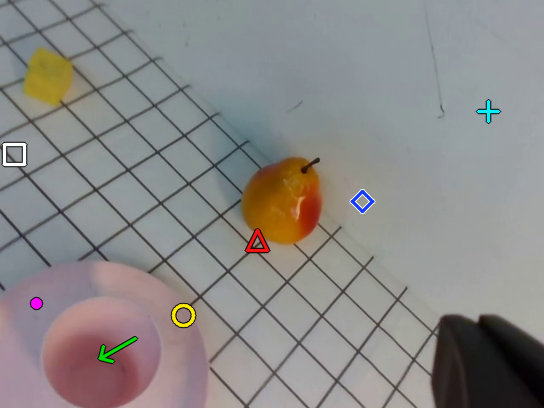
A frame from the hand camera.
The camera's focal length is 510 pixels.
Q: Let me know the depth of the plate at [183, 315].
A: 47.7 cm
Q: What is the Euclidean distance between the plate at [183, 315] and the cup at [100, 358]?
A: 8.7 cm
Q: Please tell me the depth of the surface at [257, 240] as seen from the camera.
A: 55.0 cm
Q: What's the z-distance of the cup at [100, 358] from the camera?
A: 41.3 cm
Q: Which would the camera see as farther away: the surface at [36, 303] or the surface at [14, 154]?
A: the surface at [14, 154]
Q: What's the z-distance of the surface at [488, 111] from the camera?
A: 39.6 cm
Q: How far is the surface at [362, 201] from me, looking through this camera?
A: 55.0 cm
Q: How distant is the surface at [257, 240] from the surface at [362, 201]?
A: 12.0 cm
